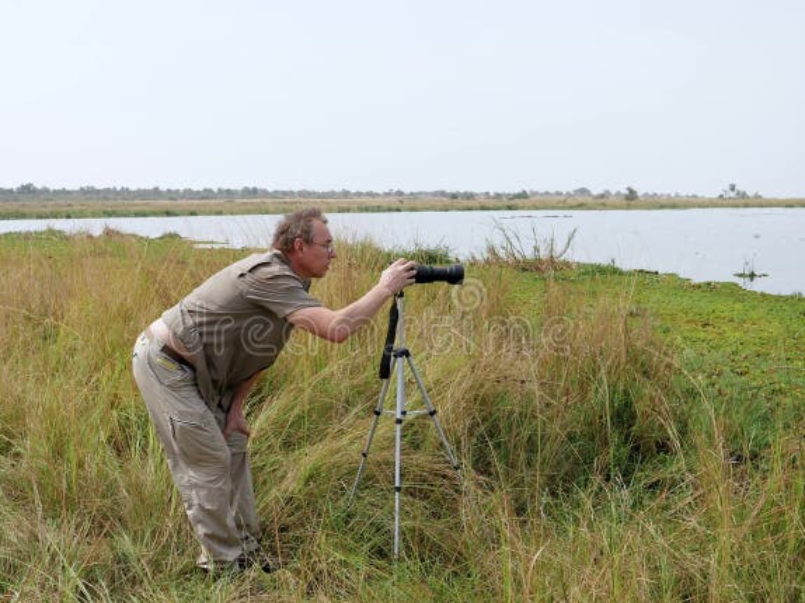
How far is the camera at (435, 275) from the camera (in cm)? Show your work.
Edges: (414, 274), (464, 274)
True size ≈ 21.5 cm
Size in the image = 464 - 414 = 50 px
Focal length ≈ 710 px
Distance from the camera = focal length × true size / size in the image = 710 × 21.5 / 50 = 305.3 cm
